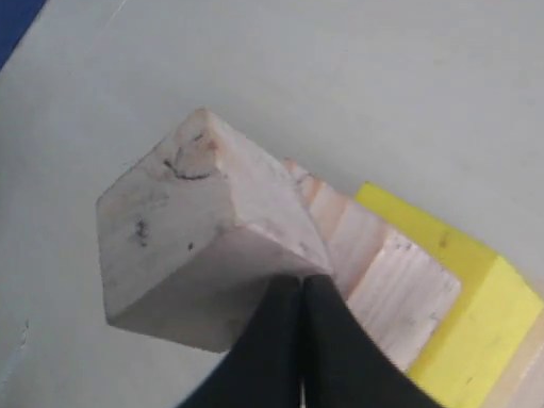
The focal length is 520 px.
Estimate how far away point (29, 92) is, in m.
0.812
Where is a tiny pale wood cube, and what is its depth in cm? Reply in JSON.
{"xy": [208, 216], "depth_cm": 11.1}
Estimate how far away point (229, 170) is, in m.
0.117
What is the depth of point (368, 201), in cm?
19.2
